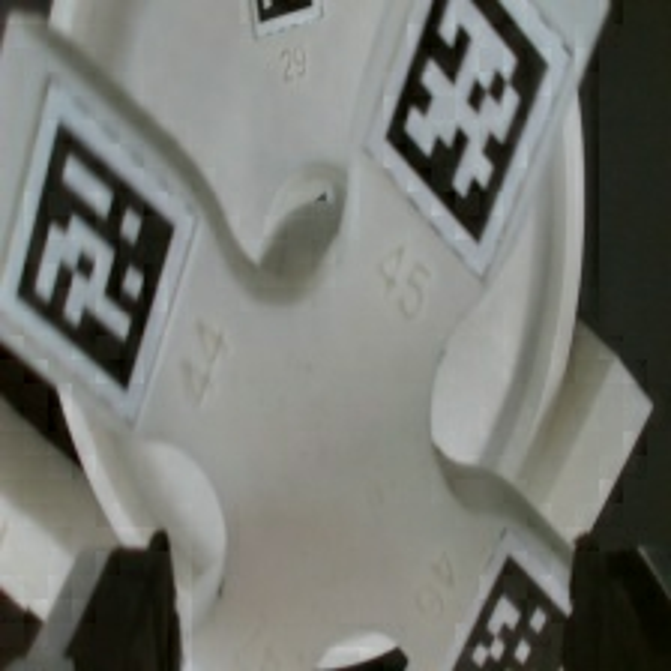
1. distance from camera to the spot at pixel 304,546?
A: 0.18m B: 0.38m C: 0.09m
C
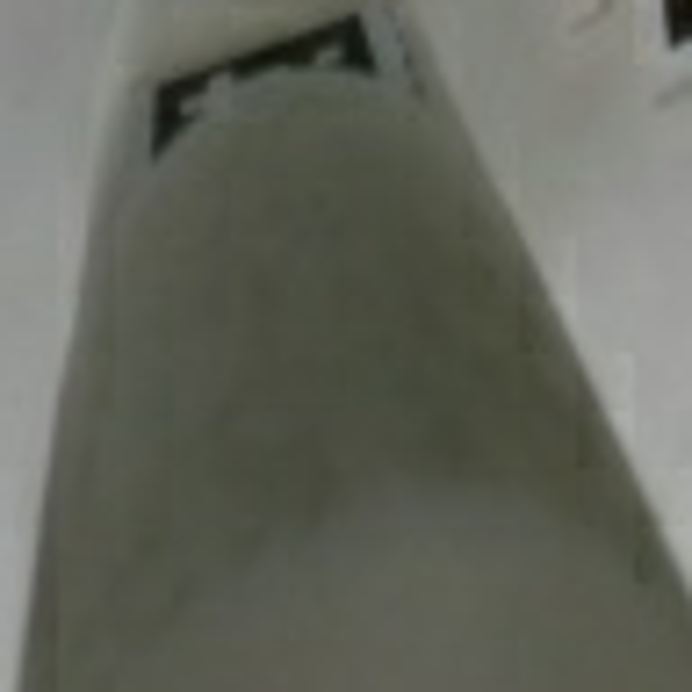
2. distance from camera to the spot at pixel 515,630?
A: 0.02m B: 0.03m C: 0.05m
C
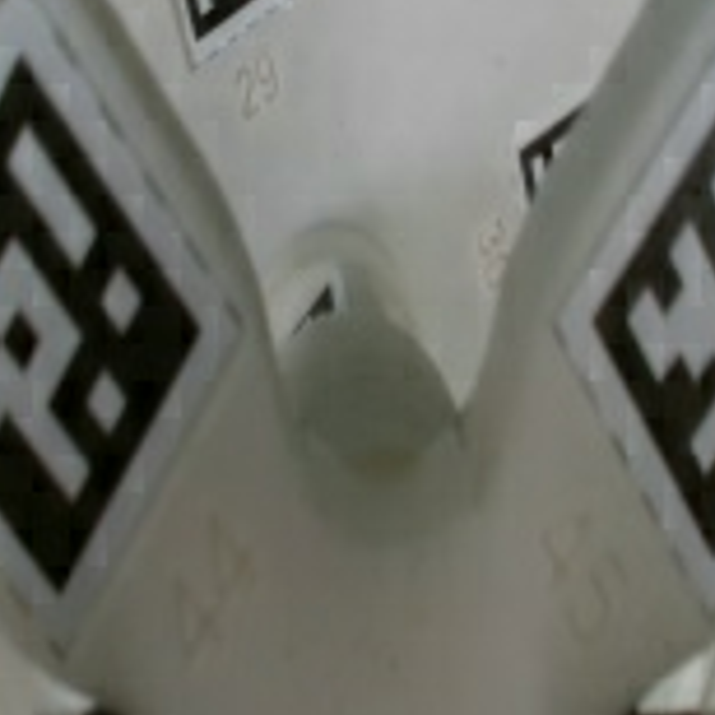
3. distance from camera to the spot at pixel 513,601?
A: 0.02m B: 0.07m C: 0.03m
B
